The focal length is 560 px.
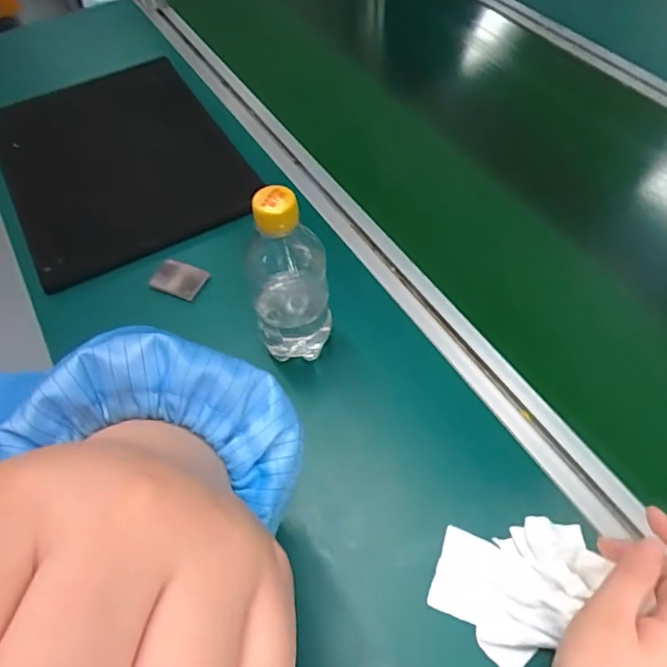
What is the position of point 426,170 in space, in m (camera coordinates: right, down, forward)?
(0.194, -0.340, 1.170)

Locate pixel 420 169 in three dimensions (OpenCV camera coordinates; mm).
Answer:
(178, -336, 1150)

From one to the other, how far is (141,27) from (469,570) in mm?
842

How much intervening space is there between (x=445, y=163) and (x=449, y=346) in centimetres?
74.6

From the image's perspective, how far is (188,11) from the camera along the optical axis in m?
0.947

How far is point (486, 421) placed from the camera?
1.496ft

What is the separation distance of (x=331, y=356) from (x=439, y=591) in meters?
0.202

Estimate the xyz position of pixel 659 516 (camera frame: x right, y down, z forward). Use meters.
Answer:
(0.198, 0.111, 0.340)

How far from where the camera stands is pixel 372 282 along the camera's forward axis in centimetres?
50.4

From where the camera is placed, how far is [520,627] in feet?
1.143

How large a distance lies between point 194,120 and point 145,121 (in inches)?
2.62

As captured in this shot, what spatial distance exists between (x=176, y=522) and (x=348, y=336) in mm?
384

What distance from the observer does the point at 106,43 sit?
0.872m

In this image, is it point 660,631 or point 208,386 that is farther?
point 660,631

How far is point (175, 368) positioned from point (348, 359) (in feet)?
0.975

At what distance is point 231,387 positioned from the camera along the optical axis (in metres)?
0.201

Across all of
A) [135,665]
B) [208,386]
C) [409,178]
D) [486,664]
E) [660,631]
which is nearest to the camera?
[135,665]

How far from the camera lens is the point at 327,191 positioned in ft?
1.957

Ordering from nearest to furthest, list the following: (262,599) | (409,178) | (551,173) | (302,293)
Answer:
1. (262,599)
2. (302,293)
3. (551,173)
4. (409,178)

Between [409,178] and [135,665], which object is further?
[409,178]

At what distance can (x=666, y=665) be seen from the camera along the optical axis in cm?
29.0

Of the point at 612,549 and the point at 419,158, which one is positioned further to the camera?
the point at 419,158

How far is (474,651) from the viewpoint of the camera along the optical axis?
0.351 meters
